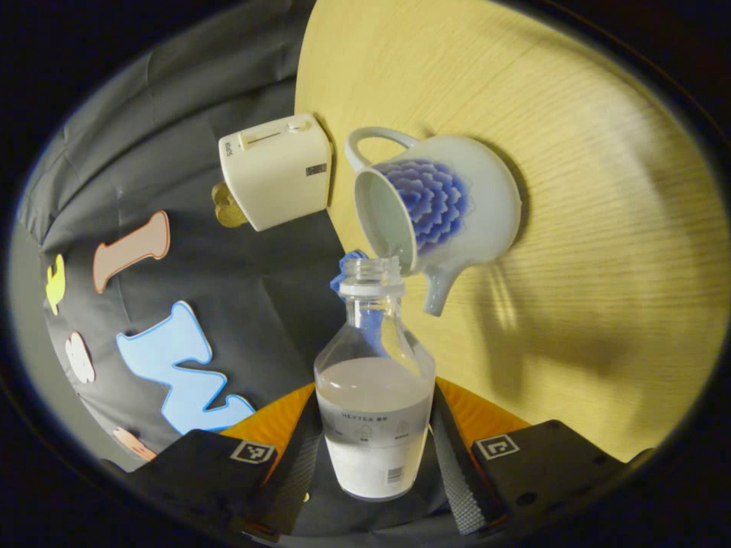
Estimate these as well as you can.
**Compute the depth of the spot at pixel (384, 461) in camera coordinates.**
Approximately 0.08m.

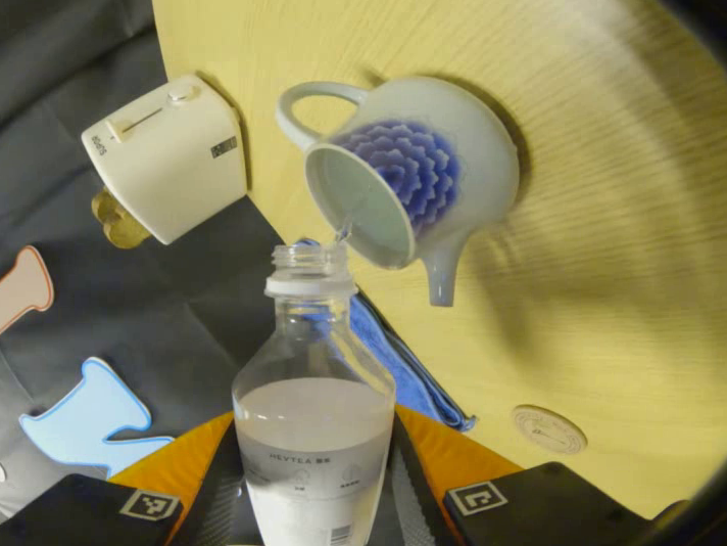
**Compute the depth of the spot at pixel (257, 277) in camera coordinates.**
Approximately 0.51m.

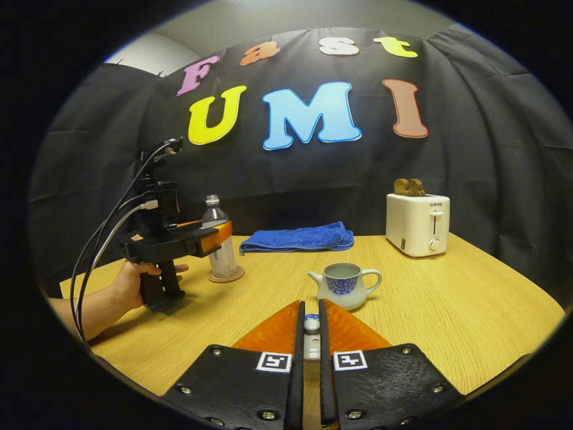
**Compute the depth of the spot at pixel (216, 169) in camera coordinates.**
Approximately 0.72m.

